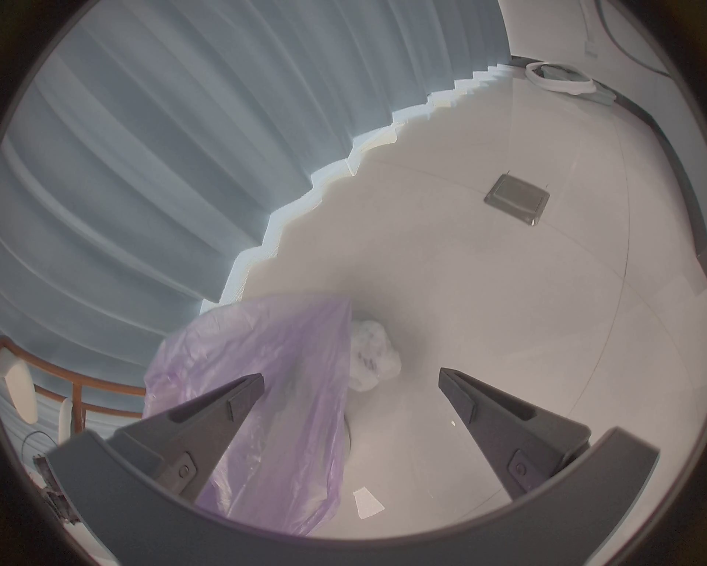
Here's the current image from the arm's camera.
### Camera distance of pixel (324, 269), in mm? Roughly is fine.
Roughly 434 mm.

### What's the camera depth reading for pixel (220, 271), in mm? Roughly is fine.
526 mm, roughly.

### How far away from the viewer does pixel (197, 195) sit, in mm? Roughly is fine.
Roughly 344 mm from the viewpoint.

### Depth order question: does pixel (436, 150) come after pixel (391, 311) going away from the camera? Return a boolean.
True

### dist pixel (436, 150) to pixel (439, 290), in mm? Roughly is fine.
I get 425 mm.

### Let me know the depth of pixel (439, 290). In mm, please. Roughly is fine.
308 mm.

